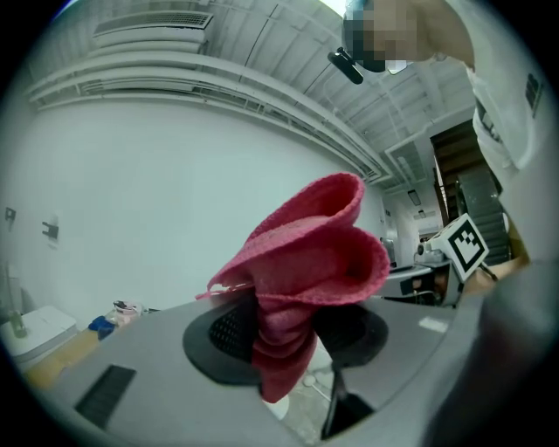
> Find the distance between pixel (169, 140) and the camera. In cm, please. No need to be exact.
82 cm
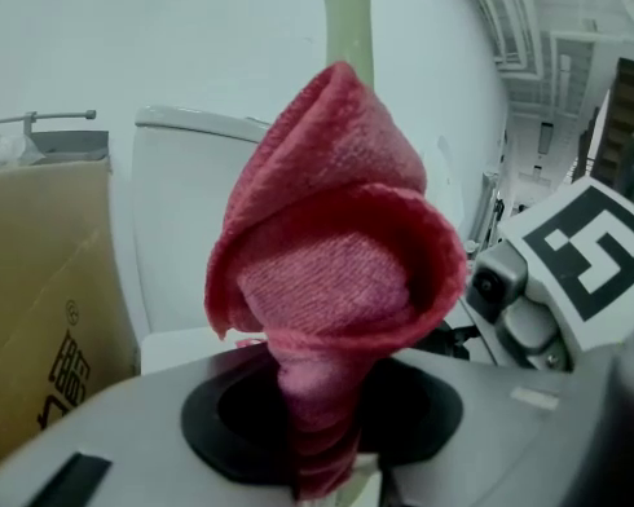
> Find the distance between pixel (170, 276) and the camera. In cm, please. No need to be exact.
24 cm
